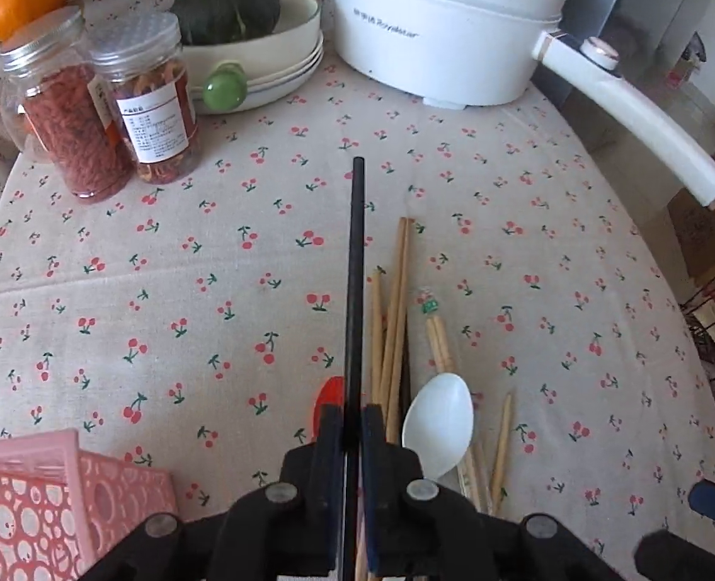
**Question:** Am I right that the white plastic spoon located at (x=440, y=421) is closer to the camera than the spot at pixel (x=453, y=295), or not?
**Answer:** yes

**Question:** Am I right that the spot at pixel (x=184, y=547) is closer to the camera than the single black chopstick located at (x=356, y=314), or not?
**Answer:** yes

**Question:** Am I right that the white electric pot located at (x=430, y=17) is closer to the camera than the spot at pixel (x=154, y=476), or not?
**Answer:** no

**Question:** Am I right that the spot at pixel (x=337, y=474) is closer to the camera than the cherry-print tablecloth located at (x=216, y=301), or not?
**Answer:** yes

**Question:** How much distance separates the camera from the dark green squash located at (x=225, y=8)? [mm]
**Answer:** approximately 232 millimeters

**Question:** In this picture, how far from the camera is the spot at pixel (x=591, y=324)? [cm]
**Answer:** approximately 24.4 centimeters

